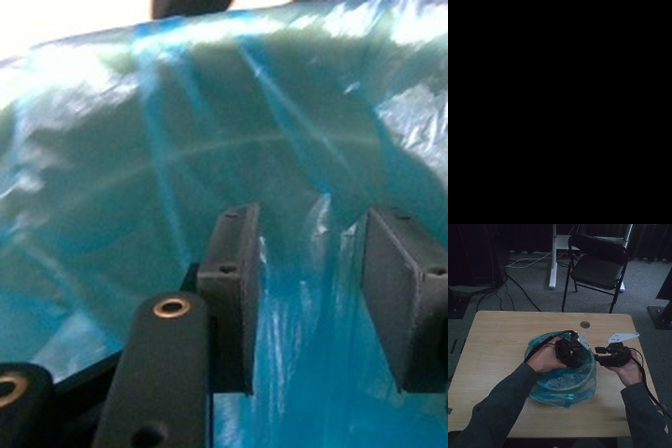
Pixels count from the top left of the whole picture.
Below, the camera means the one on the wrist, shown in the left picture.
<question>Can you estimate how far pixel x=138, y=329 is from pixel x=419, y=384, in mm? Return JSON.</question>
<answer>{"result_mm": 53}</answer>
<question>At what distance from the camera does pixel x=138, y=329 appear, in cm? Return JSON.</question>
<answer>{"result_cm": 6.6}</answer>
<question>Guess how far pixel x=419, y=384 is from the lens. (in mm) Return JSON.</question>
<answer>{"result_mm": 76}</answer>
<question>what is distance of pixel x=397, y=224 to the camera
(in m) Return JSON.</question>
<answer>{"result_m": 0.091}</answer>
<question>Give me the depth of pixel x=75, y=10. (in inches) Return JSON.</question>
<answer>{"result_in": 13.5}</answer>
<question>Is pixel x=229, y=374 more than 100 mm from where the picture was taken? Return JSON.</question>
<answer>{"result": false}</answer>
